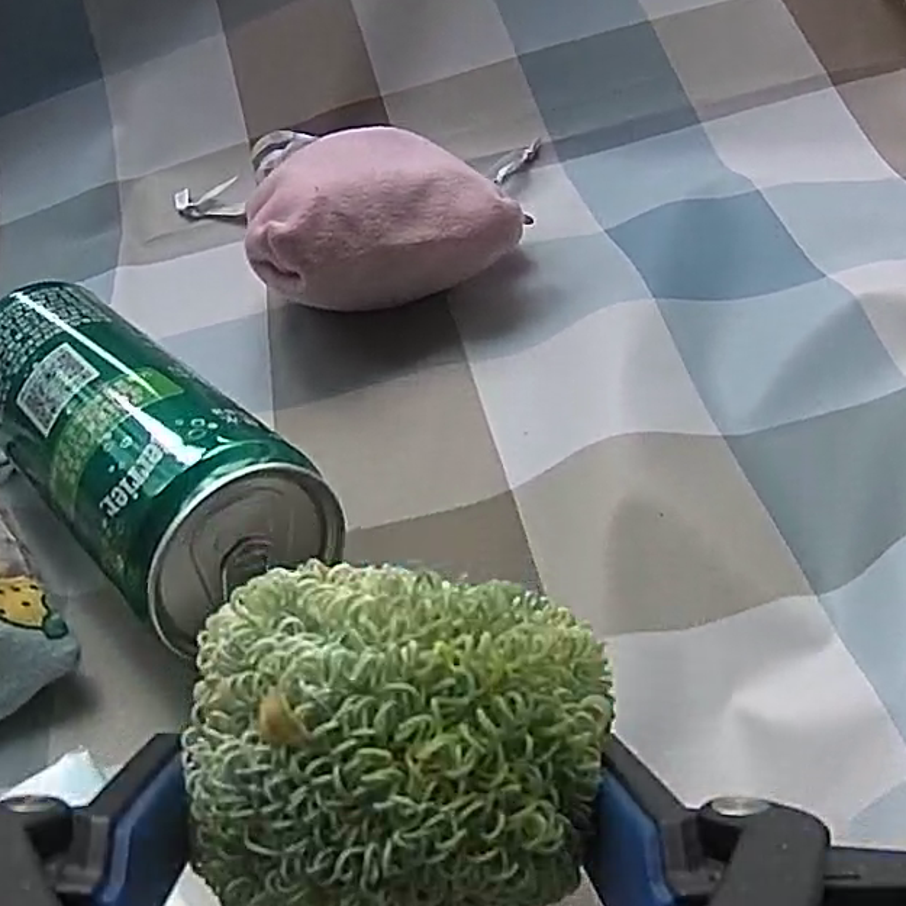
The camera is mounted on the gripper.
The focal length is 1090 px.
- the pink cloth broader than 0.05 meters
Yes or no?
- Yes
